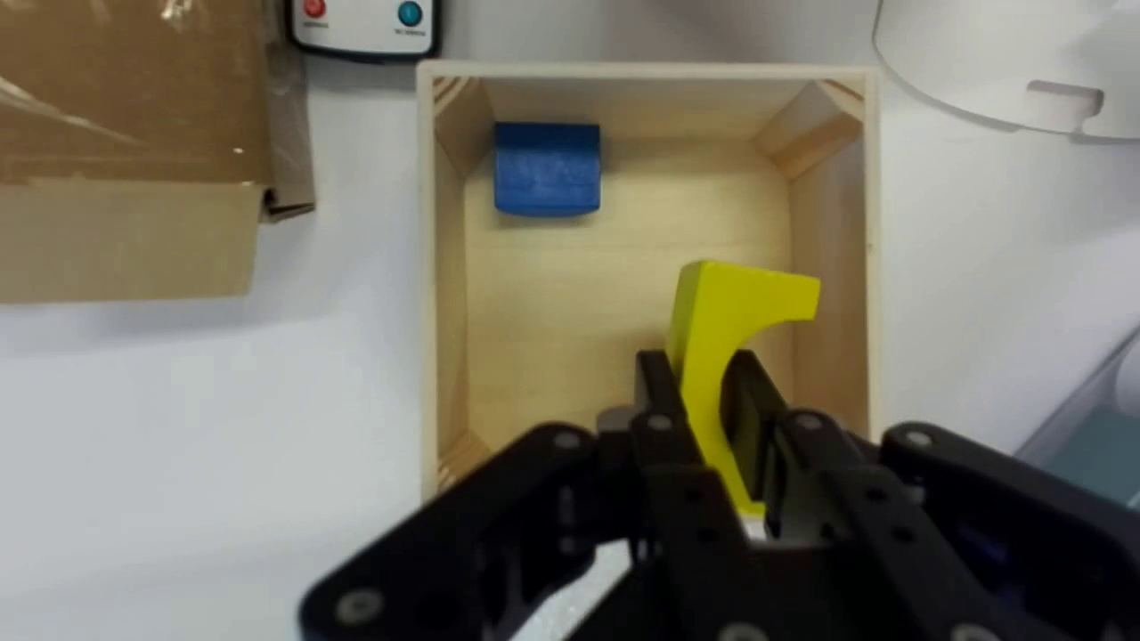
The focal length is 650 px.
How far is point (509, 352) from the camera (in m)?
0.245
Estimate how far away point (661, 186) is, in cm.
24.0
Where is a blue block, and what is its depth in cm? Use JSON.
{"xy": [548, 170], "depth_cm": 22.1}
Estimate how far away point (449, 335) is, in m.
0.197
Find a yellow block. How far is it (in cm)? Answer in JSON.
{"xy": [708, 343], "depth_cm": 16.0}
